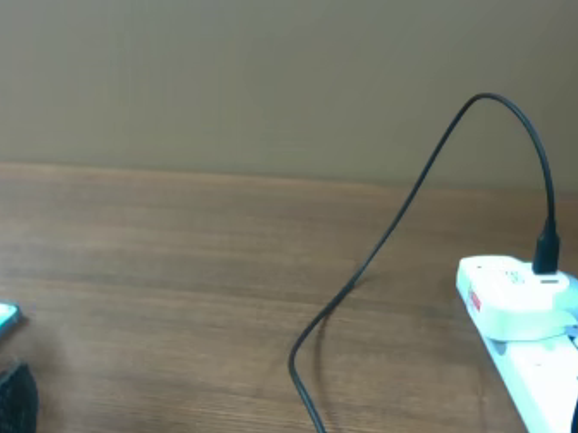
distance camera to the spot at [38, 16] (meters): 0.614
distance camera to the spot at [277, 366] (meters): 0.373
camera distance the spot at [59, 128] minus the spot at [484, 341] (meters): 0.285
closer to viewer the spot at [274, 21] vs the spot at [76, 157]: spot at [274, 21]
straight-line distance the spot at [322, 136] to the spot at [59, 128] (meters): 0.318
